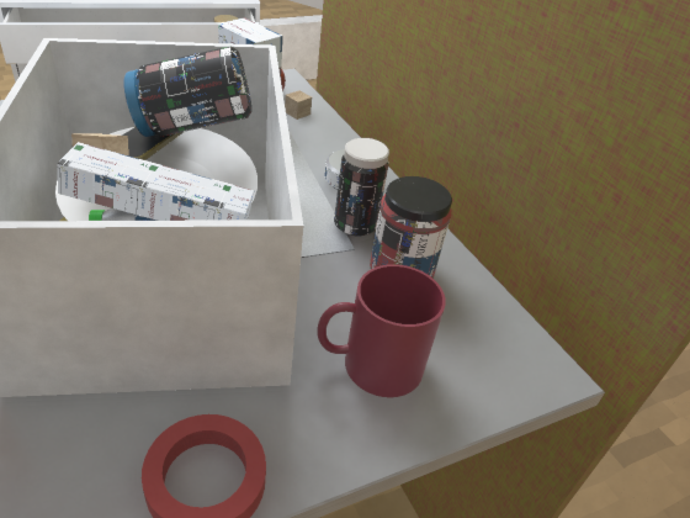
[INFO] sensor-to-jar near (189, 93) distance (cm): 65
[INFO] pixel (0, 15)/the mug near (381, 342) farther from lens: pixel (0, 15)
[INFO] pixel (48, 316) camera distance (cm): 51
[INFO] the cube near (298, 104) camera distance (cm): 108
[INFO] distant one of pixel (178, 63), pixel (59, 212): pixel (59, 212)
[INFO] pixel (237, 509) camera range (cm): 50
[INFO] range the mug near (381, 342) to the cube near (298, 104) (cm): 63
